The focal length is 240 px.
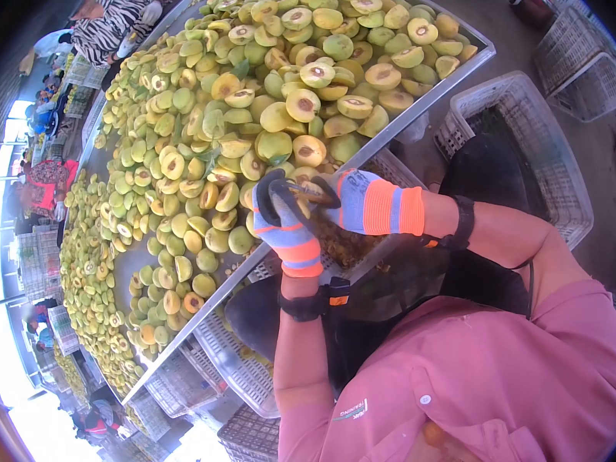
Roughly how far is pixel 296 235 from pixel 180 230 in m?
0.38

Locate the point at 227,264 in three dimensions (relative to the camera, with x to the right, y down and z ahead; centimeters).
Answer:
(-18.3, 7.4, 51.0)

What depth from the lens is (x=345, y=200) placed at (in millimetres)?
276

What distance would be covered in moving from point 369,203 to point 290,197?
9.0 centimetres

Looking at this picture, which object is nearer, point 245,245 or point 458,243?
point 458,243

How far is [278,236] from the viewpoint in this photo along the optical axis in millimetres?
285

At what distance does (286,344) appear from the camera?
0.33 metres

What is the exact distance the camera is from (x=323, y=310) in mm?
336

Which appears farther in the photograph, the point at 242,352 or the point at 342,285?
the point at 242,352

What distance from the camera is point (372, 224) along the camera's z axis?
0.871ft

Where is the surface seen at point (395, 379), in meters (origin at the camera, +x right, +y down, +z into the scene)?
(0.098, 0.165, 0.214)

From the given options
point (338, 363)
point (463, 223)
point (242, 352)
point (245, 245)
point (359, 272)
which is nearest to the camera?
point (463, 223)

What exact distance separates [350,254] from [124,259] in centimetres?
82.8

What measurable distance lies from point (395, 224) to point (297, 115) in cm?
23.6

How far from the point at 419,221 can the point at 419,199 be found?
0.99 inches

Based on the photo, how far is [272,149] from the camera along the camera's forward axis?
399 millimetres

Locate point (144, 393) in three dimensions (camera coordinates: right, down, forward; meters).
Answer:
(-1.466, 1.385, 1.325)

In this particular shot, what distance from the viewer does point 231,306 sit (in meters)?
0.39

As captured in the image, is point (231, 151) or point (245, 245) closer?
point (231, 151)

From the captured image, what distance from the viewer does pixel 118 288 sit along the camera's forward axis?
0.69 metres

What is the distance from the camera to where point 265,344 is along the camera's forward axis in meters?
0.37

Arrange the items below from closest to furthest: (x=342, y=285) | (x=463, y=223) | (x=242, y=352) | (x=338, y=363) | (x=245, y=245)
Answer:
(x=463, y=223) → (x=342, y=285) → (x=338, y=363) → (x=245, y=245) → (x=242, y=352)

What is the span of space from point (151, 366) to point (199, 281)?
51.1 cm
